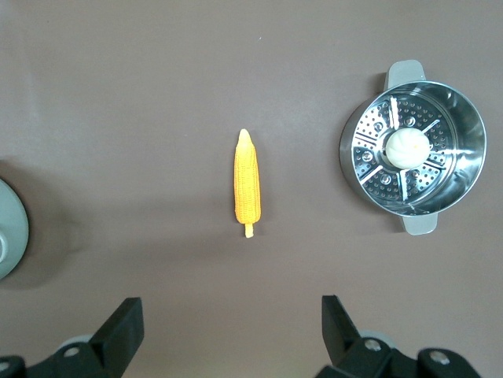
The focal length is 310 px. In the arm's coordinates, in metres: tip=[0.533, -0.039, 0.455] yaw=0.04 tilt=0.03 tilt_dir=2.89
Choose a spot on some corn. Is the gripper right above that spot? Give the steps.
Corn: pixel (247, 187)
Spot straight below the gripper: (251, 198)
Offset right in the image: about -0.007 m
Offset up in the image: about 0.021 m
Image right, in the arm's axes = (cos(yaw), sin(yaw)) = (cos(0.04), sin(0.04)) = (0.999, 0.040)
Image up, in the arm's axes = (-sin(yaw), cos(yaw)) = (-0.040, 0.999)
Move = offset right * image right + offset up * image up = -0.007 * (0.999, 0.040) + 0.021 * (-0.040, 0.999) = (-0.008, 0.021) m
Target = tip + move = (0.533, -0.039) + (-0.008, 0.021) = (0.525, -0.018) m
Distance to move = sqrt((-0.008)^2 + 0.021^2) = 0.022 m
Lined up (within 0.02 m)? 0.022 >= 0.02, so no
